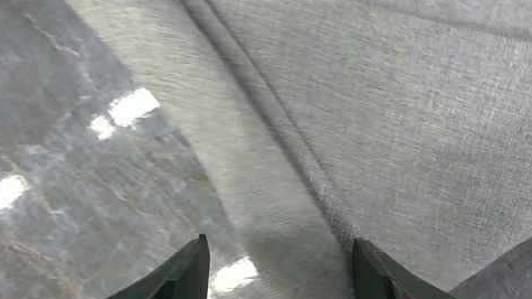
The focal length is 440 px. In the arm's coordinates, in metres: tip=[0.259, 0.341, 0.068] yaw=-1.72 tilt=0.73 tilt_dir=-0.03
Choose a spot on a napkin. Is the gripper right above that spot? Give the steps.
Napkin: pixel (467, 89)
Spot straight below the gripper: (288, 230)
Gap right in the image: about 0.072 m
Gap up in the image: about 0.056 m
Image right, in the arm's axes = (cos(yaw), sin(yaw)) = (cos(-1.72), sin(-1.72)) = (-0.149, -0.989)
Image up, in the arm's axes = (-sin(yaw), cos(yaw)) = (0.989, -0.149)
Move = gap right * image right + gap up * image up = 0.072 * (-0.149, -0.989) + 0.056 * (0.989, -0.149) = (0.045, -0.080) m
Target = tip + move = (0.259, 0.341) + (0.045, -0.080) = (0.304, 0.261) m
Distance to move = sqrt(0.045^2 + (-0.080)^2) = 0.092 m
Lined up (within 0.02 m)? 0.092 >= 0.02, so no
